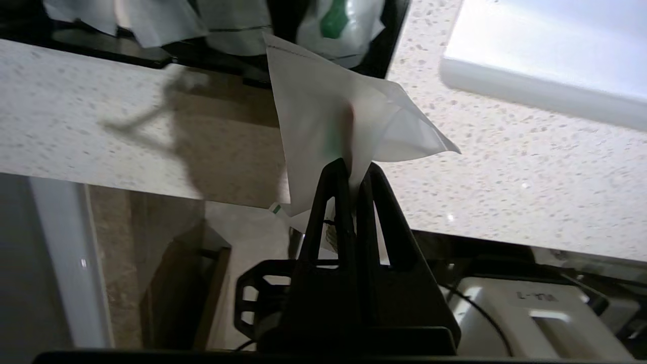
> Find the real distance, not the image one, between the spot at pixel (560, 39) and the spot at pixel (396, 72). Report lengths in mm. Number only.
115
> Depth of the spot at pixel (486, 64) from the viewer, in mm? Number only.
234
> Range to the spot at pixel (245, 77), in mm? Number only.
219
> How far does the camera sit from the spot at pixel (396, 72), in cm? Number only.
23.6
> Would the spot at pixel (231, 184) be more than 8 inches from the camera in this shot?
yes
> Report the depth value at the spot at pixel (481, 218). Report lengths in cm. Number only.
30.4
